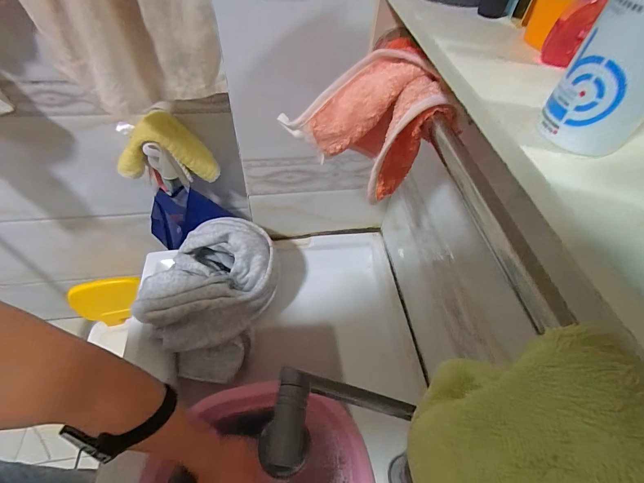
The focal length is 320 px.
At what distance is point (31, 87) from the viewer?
2.054 feet

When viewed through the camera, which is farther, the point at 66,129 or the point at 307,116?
the point at 66,129

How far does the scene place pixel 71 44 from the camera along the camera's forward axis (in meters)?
0.425

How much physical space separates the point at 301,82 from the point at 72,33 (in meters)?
0.302

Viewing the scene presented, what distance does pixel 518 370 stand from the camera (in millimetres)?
152

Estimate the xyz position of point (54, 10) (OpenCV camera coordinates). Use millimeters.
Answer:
(-330, -285, 394)

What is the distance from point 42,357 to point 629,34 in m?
0.421

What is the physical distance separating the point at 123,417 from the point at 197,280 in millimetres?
210

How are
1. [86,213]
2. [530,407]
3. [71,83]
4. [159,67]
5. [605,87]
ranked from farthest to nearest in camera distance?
[86,213]
[71,83]
[159,67]
[530,407]
[605,87]

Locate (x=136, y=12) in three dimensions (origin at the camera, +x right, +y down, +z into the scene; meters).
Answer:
(-0.240, -0.297, 0.415)

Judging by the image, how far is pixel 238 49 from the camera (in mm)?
405

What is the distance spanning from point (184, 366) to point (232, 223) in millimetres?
260

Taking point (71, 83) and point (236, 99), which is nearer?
point (236, 99)

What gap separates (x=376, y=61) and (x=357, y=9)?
0.108m

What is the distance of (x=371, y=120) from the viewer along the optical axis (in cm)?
31.7

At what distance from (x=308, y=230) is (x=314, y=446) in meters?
0.380

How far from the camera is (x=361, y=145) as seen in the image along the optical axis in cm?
38.2

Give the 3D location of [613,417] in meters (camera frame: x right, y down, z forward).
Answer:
(0.109, 0.066, 0.120)

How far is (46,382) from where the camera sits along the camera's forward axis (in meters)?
0.278

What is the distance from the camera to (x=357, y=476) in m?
0.473

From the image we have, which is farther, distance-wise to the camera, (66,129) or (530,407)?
(66,129)

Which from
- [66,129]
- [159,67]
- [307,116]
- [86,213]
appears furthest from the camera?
[86,213]

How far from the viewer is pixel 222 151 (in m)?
0.783
